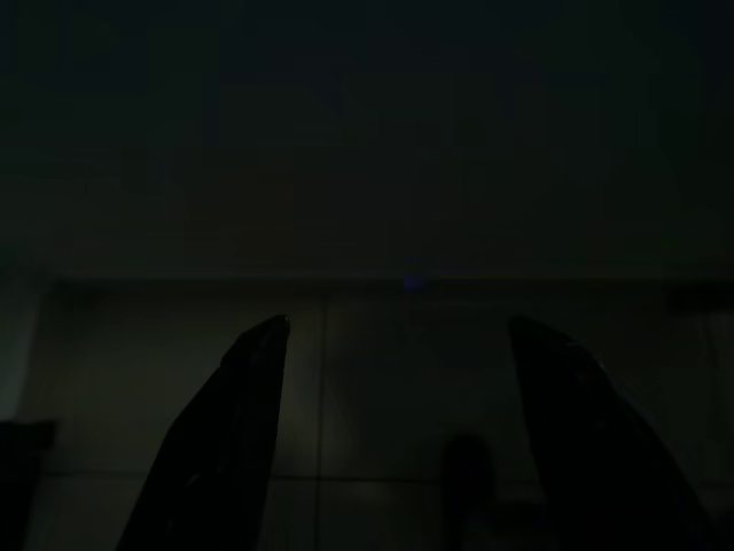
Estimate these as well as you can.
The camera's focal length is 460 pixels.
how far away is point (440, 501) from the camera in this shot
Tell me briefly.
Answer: The camera is separated from point (440, 501) by 60.4 cm.
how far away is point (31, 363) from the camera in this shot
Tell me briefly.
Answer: The camera is separated from point (31, 363) by 64.1 cm.
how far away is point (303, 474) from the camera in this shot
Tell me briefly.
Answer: The camera is separated from point (303, 474) by 63.0 cm.
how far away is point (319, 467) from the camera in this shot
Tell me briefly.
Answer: The camera is separated from point (319, 467) by 63.1 cm.
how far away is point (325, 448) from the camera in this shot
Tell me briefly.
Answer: The camera is separated from point (325, 448) by 63.7 cm.
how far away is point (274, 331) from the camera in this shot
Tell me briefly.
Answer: The camera is separated from point (274, 331) by 9.9 cm.
